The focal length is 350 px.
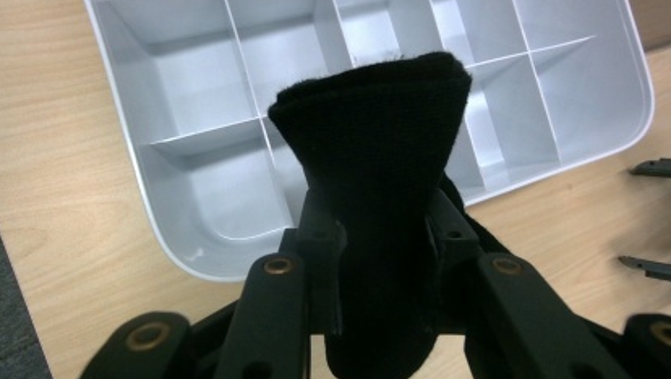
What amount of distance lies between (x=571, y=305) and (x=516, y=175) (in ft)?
0.53

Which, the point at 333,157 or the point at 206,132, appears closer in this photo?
the point at 333,157

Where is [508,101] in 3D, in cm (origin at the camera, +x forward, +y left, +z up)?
(26.2, -13.0, 6.6)

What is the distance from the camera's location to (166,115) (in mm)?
229

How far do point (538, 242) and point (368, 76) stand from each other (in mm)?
288

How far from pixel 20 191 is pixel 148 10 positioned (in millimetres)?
136

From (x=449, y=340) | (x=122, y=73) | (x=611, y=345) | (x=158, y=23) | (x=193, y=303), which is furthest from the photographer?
(x=449, y=340)

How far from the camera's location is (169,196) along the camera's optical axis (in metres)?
0.19

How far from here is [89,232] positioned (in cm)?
22.2

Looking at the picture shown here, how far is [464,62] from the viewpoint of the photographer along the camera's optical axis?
0.936 feet

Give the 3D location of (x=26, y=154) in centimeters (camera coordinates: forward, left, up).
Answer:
(21.6, 19.0, 2.2)

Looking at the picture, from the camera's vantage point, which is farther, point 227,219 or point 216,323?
point 227,219

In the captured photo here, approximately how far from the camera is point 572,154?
0.24m

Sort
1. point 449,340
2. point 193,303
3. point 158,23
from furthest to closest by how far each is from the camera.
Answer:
point 449,340 → point 193,303 → point 158,23

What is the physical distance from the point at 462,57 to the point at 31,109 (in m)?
0.31

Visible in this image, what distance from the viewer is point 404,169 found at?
0.257 ft

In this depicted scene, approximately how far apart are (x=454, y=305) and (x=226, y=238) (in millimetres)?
186

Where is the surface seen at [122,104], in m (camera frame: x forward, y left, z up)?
(0.158, 0.096, 0.039)

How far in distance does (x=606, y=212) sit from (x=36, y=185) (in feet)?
1.45

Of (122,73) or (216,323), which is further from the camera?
(122,73)

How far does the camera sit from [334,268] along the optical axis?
0.08 m

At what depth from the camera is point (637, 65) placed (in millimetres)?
227

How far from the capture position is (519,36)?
237 mm
